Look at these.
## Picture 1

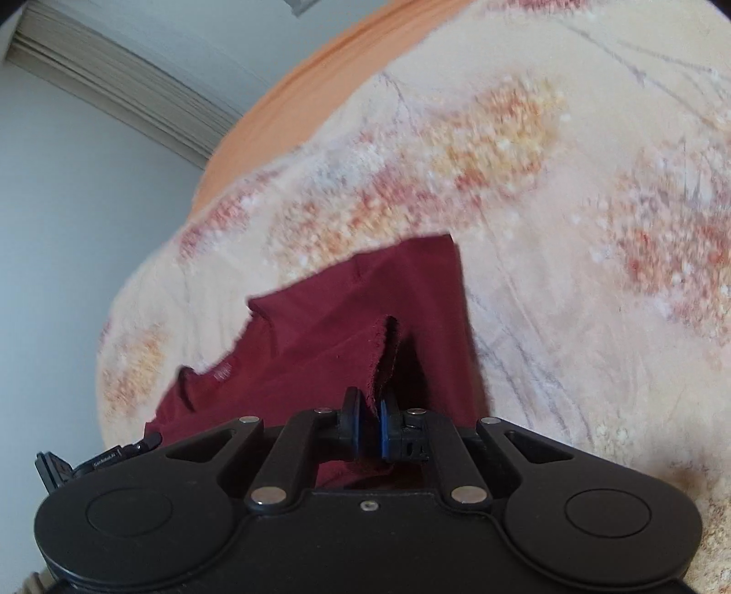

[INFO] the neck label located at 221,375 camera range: 32.4 cm
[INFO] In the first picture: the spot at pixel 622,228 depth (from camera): 14.7 cm
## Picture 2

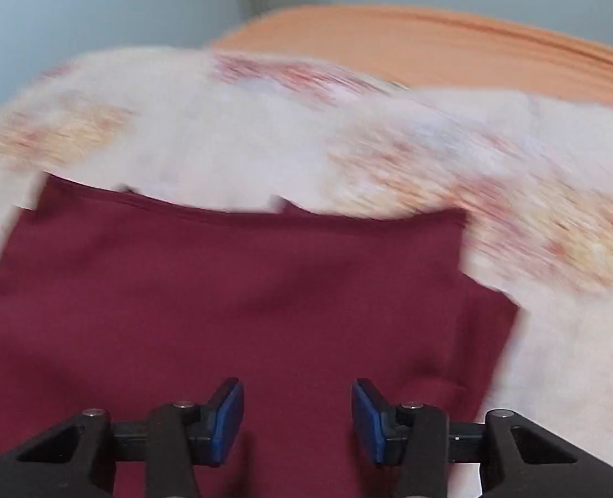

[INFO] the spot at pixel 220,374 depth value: 22.2 cm
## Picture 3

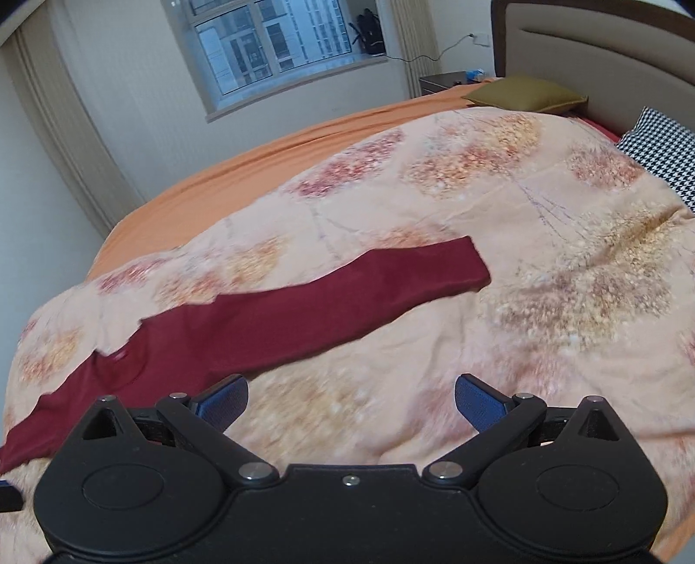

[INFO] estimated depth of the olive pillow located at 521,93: 90.8 cm
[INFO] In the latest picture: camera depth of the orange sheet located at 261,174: 109.4 cm
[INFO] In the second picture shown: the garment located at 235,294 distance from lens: 25.9 cm
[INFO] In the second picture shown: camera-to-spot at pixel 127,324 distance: 25.9 cm
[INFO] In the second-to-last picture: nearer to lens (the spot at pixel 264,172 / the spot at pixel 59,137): The spot at pixel 264,172
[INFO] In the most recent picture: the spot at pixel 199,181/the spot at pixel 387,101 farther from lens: The spot at pixel 387,101
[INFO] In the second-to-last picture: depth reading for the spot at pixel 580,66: 72.1 cm
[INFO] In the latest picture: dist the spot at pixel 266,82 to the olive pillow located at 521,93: 224.2 cm
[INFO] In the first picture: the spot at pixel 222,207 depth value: 39.8 cm
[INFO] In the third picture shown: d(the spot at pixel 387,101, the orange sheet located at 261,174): 179.3 cm
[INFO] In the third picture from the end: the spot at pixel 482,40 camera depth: 25.8 cm
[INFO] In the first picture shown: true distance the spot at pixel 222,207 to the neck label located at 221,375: 21.9 cm
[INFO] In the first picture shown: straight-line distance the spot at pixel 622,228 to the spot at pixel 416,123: 20.4 cm
